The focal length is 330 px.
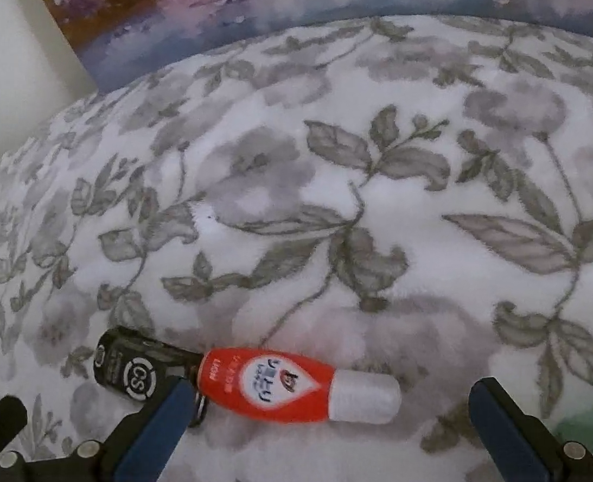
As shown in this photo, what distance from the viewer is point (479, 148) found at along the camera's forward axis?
146 millimetres

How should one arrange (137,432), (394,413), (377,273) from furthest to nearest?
(377,273) > (394,413) > (137,432)

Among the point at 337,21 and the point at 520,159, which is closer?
the point at 520,159

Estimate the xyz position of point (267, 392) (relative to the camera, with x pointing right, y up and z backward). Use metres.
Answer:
(-0.011, -0.052, -0.108)

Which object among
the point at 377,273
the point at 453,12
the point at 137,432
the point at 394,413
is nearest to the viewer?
the point at 137,432

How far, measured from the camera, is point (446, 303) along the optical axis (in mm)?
120

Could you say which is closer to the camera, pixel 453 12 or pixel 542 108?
pixel 542 108

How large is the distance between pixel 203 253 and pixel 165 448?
0.326 ft

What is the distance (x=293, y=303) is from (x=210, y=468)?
8.4 cm

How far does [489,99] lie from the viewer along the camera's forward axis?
158mm

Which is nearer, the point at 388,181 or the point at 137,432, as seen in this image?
the point at 137,432

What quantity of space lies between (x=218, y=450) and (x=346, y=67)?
22.9cm

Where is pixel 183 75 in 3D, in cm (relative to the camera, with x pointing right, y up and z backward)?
(-10.1, 14.8, -25.8)

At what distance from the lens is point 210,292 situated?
0.152m

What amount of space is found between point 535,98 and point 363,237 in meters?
0.144

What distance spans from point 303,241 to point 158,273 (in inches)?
3.18

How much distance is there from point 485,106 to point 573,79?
90 mm

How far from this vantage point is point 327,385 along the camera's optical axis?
10.5 centimetres

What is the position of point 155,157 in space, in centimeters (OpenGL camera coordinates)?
(-9.8, 5.9, -21.3)

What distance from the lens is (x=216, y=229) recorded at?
166 millimetres

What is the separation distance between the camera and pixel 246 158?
0.600 ft

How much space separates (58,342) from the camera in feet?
0.576

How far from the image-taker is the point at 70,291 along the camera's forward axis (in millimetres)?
184
